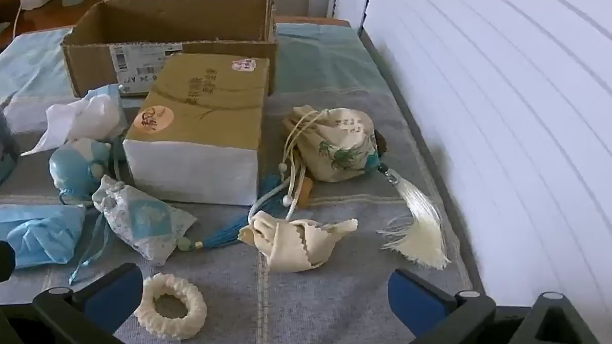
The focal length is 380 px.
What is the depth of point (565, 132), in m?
0.17
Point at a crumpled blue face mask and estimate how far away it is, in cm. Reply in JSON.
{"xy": [34, 235], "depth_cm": 22.5}
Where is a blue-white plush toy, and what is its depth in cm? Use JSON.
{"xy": [78, 165], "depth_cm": 26.4}
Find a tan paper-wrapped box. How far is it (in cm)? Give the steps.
Position in the image: (198, 132)
Endpoints: (132, 121), (261, 134)
Apparent size = √((261 - 132)² + (134 - 121)²) = 130 px
True size ≈ 9.4 cm
Distance from the camera = focal length · true size / apparent size = 380 · 9.4 / 130 = 27.5 cm
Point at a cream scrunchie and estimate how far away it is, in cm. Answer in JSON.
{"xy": [172, 314], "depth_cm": 22.3}
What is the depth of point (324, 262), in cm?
25.6
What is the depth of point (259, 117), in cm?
27.5
